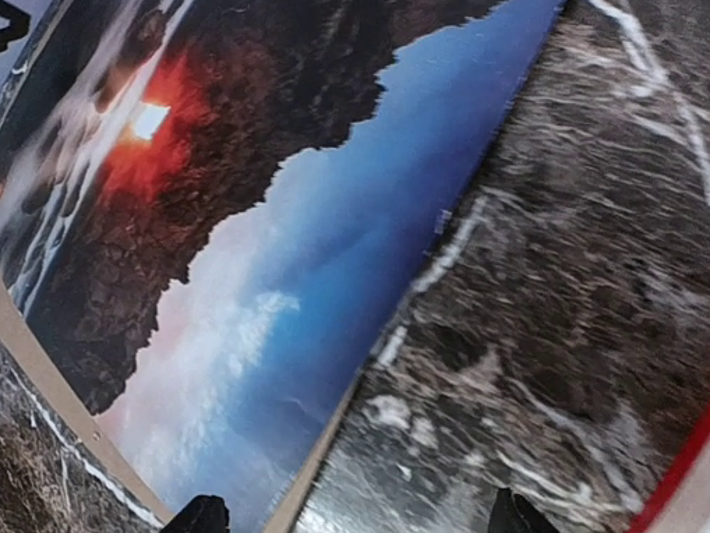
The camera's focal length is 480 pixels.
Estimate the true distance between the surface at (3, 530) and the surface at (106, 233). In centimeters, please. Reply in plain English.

The direct distance between the surface at (3, 530) and the surface at (106, 233) works out to 25.0 cm.

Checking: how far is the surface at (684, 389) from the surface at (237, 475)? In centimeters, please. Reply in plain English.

The vector from the surface at (684, 389) to the surface at (237, 475) has a length of 16.9 cm.

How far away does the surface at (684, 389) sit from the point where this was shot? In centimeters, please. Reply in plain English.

The surface at (684, 389) has a depth from the camera of 12.6 cm.

